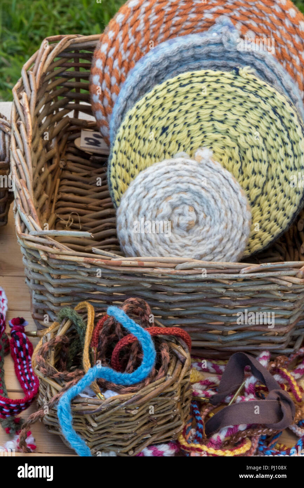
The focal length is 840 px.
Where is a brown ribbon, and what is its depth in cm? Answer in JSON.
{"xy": [248, 410], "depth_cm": 84.5}
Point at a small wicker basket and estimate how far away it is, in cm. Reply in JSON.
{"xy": [121, 409], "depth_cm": 79.2}
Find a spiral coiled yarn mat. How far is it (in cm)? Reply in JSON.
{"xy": [185, 211], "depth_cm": 95.6}
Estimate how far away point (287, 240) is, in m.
1.10
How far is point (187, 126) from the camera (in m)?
1.00
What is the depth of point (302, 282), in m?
0.87
